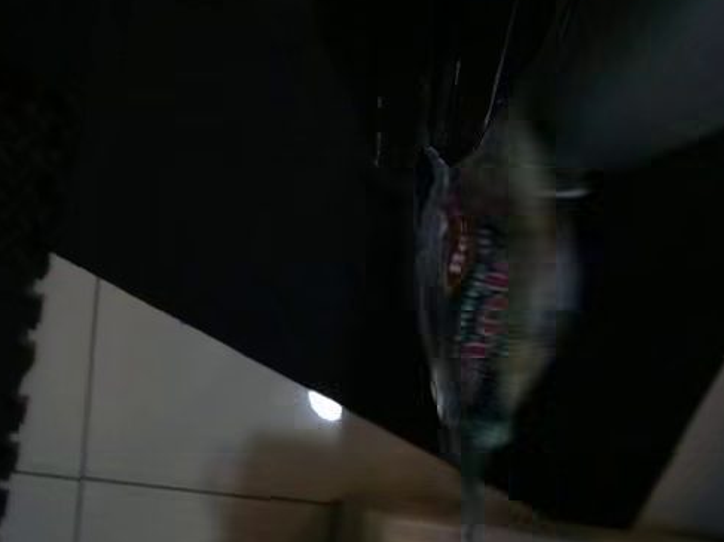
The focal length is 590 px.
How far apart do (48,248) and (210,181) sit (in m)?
0.195

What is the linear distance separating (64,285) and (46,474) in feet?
0.719

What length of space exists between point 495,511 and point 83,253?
0.555 m

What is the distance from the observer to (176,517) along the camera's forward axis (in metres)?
0.703

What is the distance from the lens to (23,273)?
0.633m

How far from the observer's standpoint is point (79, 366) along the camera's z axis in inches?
26.59

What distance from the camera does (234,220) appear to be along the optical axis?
65.0 centimetres

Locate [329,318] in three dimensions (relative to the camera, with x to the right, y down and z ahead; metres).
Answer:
(-0.037, 0.053, 0.669)

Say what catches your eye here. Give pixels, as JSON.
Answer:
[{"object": "blurred snack packet", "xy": [485, 284]}]

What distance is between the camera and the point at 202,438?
0.688 meters

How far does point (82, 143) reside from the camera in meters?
0.634

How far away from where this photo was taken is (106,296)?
2.170 feet

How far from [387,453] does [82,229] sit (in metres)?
0.424

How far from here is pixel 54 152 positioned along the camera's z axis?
2.053 ft

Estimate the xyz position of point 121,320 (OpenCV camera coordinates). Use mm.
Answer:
(-268, 54, 666)
